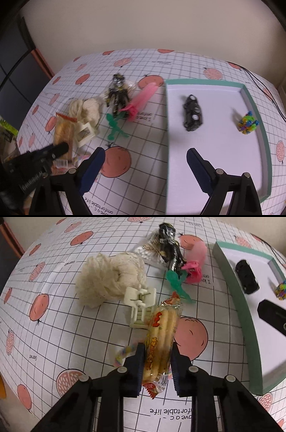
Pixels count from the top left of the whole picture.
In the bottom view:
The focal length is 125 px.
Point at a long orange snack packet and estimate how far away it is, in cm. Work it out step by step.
Location: (163, 331)
Edges: (144, 340), (171, 347)
Apparent size = sqrt((171 - 144)^2 + (347 - 340)^2) = 28 px
Physical size ≈ 2.6 cm
Distance from the camera = focal length * physical size / apparent size = 125 * 2.6 / 28 = 11.6 cm
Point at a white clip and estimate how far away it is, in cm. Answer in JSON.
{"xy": [139, 304], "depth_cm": 13.8}
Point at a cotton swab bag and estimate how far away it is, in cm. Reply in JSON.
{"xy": [145, 252], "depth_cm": 19.1}
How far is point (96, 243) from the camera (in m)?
0.241
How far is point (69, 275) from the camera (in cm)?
20.3
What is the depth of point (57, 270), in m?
0.212
